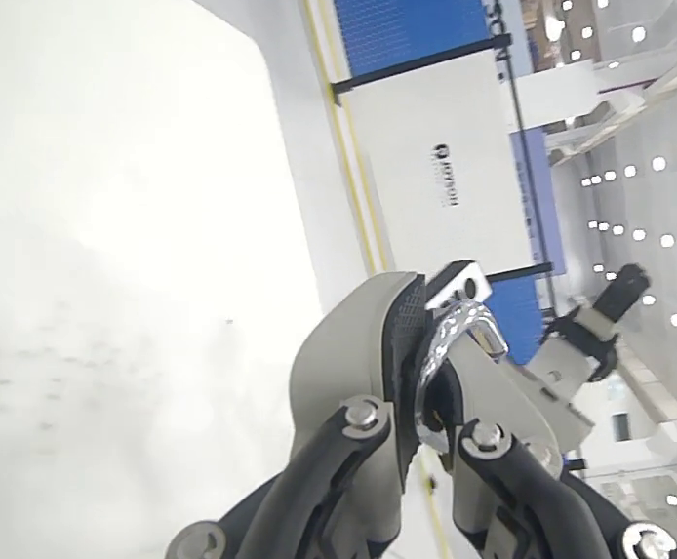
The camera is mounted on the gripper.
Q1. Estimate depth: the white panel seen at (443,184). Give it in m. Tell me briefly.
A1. That's 3.03 meters.

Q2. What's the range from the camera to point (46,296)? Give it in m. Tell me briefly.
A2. Looks like 0.31 meters.

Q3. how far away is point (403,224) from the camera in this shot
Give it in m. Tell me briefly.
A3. Point (403,224) sits about 3.17 meters away.

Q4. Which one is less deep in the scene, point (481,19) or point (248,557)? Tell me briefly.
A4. Point (248,557), by the look of it.

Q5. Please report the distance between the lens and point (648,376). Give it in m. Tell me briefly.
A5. Maybe 6.45 meters.

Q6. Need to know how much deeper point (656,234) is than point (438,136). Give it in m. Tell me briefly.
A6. 3.06 meters, approximately.

